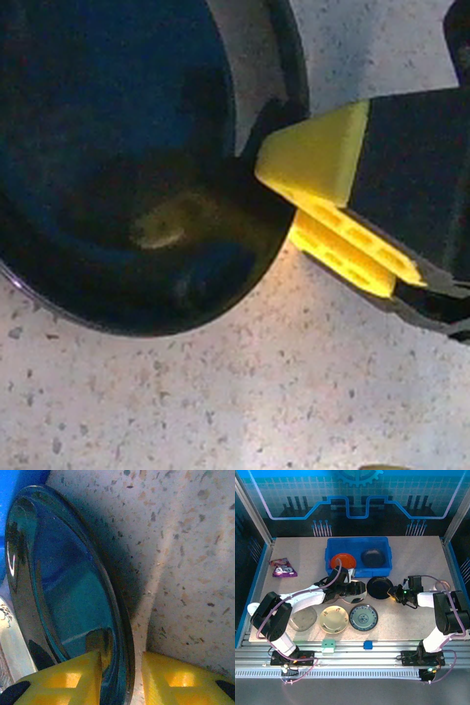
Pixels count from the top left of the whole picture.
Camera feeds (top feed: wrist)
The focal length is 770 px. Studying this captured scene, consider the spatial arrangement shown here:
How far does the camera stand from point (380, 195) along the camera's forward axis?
22.8cm

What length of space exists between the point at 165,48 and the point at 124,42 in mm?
17

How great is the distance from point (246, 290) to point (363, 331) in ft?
0.32

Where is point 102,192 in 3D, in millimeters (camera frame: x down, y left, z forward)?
(-12, 38, 217)

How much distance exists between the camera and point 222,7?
0.26 meters

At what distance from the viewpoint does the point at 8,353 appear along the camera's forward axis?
197 mm

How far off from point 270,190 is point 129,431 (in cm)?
9.1

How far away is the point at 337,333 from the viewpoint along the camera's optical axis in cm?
31.0

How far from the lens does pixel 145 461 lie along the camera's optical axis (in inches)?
9.05

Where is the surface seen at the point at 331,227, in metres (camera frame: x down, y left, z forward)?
(-0.002, -0.030, 0.244)

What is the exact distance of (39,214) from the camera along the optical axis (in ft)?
0.65

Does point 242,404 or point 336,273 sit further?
point 336,273

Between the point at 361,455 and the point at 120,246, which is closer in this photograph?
the point at 120,246

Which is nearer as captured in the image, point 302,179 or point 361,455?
point 302,179

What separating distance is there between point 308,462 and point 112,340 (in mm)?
106

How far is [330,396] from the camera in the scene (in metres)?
0.30

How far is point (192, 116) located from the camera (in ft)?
0.81

